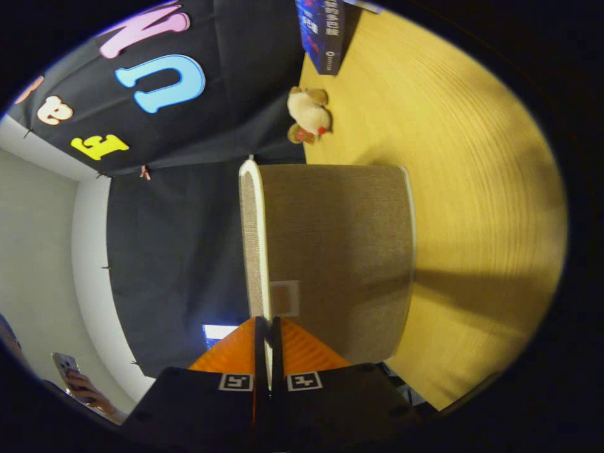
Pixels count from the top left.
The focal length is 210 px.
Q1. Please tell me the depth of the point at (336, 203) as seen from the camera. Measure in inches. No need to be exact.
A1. Approx. 6 inches

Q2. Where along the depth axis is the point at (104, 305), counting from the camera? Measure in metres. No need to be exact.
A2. Approx. 0.86 metres

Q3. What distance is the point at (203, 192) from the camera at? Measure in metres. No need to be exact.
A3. Approx. 1.07 metres

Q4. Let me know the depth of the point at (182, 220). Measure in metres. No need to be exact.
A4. Approx. 1.04 metres

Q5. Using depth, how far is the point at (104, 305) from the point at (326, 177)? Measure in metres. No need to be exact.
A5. Approx. 1.74 metres

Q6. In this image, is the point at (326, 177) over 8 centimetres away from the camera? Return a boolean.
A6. True

